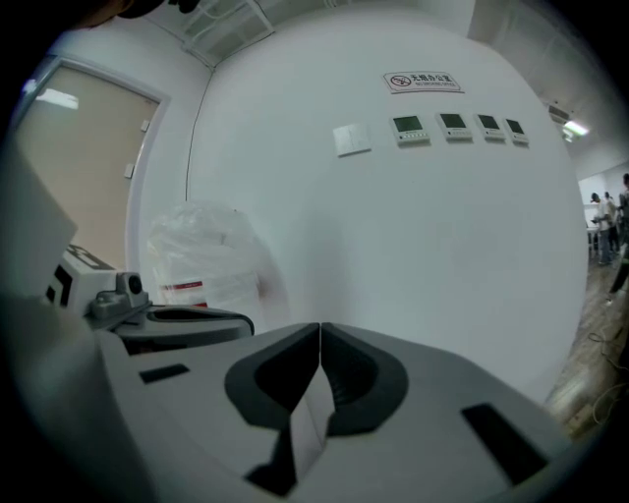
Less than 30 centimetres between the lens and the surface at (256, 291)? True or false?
False.
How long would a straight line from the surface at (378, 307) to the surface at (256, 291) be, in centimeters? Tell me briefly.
Somewhere around 31.1 centimetres.
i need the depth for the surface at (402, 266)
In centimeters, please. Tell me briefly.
Around 31.0 centimetres.
